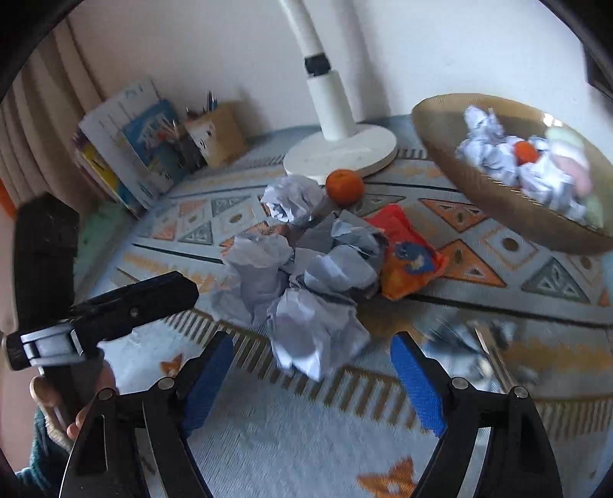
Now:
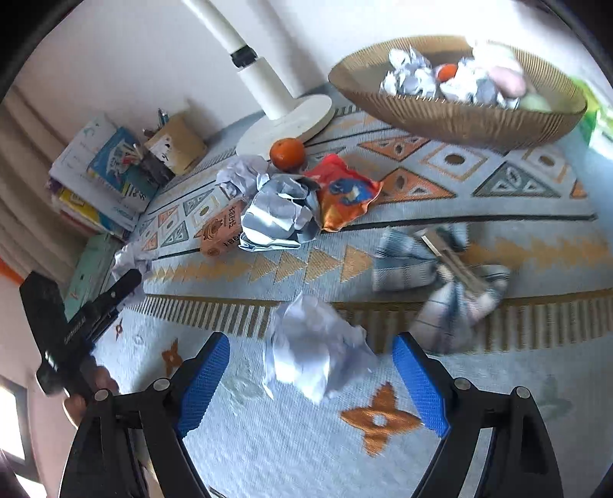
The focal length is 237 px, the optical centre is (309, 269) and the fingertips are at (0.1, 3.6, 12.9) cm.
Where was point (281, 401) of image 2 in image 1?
[296, 456]
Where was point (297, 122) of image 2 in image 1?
[357, 152]
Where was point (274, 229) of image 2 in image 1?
[336, 281]
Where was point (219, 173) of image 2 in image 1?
[268, 189]
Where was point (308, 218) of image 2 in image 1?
[373, 280]
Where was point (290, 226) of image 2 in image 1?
[353, 284]
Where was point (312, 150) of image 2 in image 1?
[368, 189]
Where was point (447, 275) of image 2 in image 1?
[488, 370]
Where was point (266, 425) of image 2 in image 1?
[275, 474]
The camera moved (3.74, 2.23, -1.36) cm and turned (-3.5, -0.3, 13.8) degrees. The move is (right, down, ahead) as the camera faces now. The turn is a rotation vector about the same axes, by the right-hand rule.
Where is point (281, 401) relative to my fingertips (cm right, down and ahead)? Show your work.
Same point in image 1: (296, 456)
Lens distortion: too large to triangulate
Depth: about 13.2 cm
Right of the camera: about -1.8 cm
Down from the camera: about 8.3 cm
From the fingertips = (right, down, depth) - fingertips = (-1.8, 8.3, 13.2) - (0.1, 3.6, 12.9) = (-1.9, 4.7, 0.3) cm
Between the fingers? no
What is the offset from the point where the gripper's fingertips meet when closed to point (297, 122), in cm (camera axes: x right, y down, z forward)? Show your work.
Same point in image 1: (357, 152)
Lens distortion: too large to triangulate
Depth: about 26.1 cm
Right of the camera: about -1.5 cm
Down from the camera: about -18.9 cm
From the fingertips = (right, down, depth) - fingertips = (-1.5, -18.9, 26.1) - (0.1, 3.6, 12.9) = (-1.6, -22.5, 13.2) cm
Between the fingers? no
